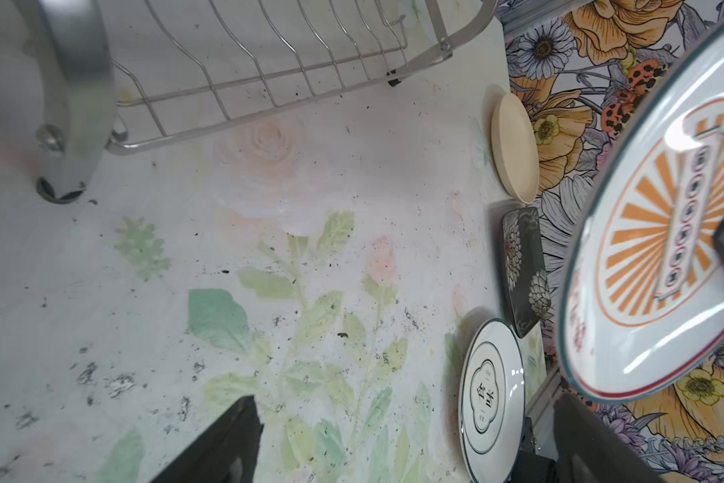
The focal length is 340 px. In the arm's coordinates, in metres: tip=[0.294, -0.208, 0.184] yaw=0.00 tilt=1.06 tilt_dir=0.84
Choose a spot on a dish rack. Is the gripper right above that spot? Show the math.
Dish rack: pixel (196, 35)
Where the gripper would land: (182, 363)
Offset right in the picture ≈ -0.020 m (as if seen from straight overhead; perspective puts the point's pixel right of the landing spot)
Offset up in the picture ≈ 0.199 m
Picture right, in the arm's axes = (cos(yaw), sin(yaw)) = (cos(0.00), sin(0.00)) = (1.000, 0.000)
Picture up, in the arm's axes = (-sin(yaw), cos(yaw)) = (0.000, 1.000)
Move = offset right × picture right + offset up × picture up = -0.020 × (1.000, 0.000) + 0.199 × (0.000, 1.000) = (-0.020, 0.199) m
Target = tip + move = (0.294, -0.208) + (-0.020, 0.199) = (0.274, -0.009) m
Length of the move = √((-0.020)² + 0.199²) = 0.200 m
Lined up (within 0.02 m)? 0.200 ≥ 0.02, so no
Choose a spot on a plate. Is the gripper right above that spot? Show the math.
Plate: pixel (492, 380)
Where the gripper would land: (182, 363)
Offset right in the picture ≈ 0.401 m
Offset up in the picture ≈ -0.063 m
Picture right, in the arm's axes = (cos(yaw), sin(yaw)) = (cos(0.00), sin(0.00)) = (1.000, 0.000)
Picture up, in the arm's axes = (-sin(yaw), cos(yaw)) = (0.000, 1.000)
Move = offset right × picture right + offset up × picture up = 0.401 × (1.000, 0.000) + (-0.063) × (0.000, 1.000) = (0.401, -0.063) m
Target = tip + move = (0.294, -0.208) + (0.401, -0.063) = (0.695, -0.271) m
Length of the move = √(0.401² + (-0.063)²) = 0.406 m
Lined up (within 0.02 m)? 0.406 ≥ 0.02, so no
